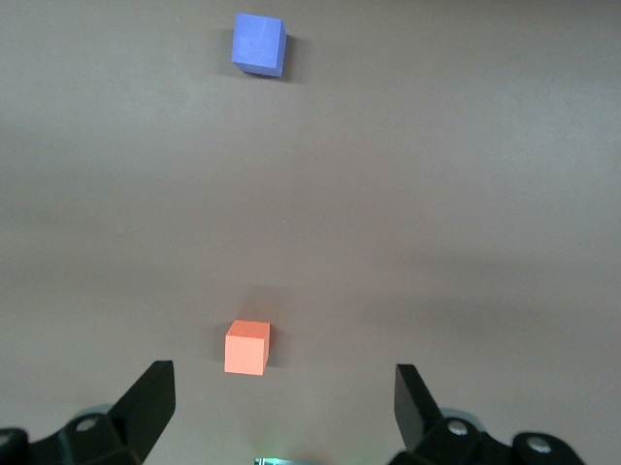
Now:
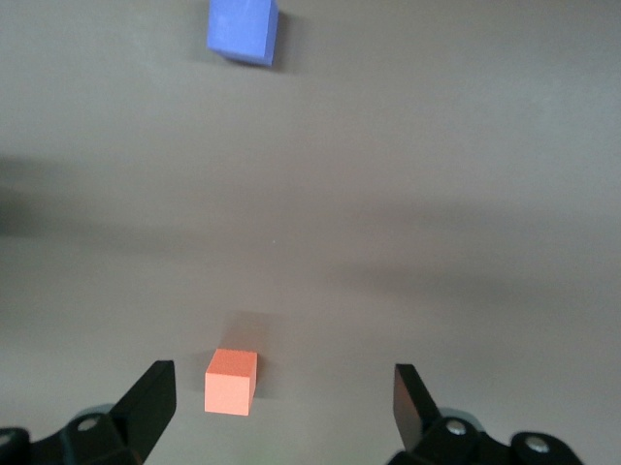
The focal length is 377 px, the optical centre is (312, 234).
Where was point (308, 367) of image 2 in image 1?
[314, 336]
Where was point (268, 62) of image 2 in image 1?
[278, 73]
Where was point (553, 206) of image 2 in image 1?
[519, 187]
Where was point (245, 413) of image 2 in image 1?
[260, 373]
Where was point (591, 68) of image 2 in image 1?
[538, 73]
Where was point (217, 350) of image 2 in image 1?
[234, 320]
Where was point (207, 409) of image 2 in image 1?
[226, 369]
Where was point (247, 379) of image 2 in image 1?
[262, 342]
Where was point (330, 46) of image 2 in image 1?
[328, 60]
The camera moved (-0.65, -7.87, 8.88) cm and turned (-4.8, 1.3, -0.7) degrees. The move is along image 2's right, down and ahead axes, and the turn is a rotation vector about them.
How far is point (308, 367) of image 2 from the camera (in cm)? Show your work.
Match in image 1: (314, 336)
Lens distortion: small
Corrected for the turn = (314, 336) rotated by (4.8, -1.3, 0.7) degrees = (304, 303)
Shift in y = 303 - 367 = -64 px
Pixels from centre = 303 - 234 = 69 px
Depth = (focal length * move down - pixels from centre * move ahead) / shift = (377 * (-7.87) - 69 * 8.88) / (-64) = (-2966.99 - 612.72) / (-64) = -3579.71 / (-64) = 55.9 cm
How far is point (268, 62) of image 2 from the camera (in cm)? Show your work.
Match in image 1: (278, 73)
Lens distortion: small
Corrected for the turn = (278, 73) rotated by (4.8, -1.3, 0.7) degrees = (270, 33)
Shift in y = 33 - 62 = -29 px
Pixels from centre = 33 - 234 = -201 px
Depth = (focal length * move down - pixels from centre * move ahead) / shift = (377 * (-7.87) - (-201) * 8.88) / (-29) = (-2966.99 - (-1784.88)) / (-29) = -1182.11 / (-29) = 40.8 cm
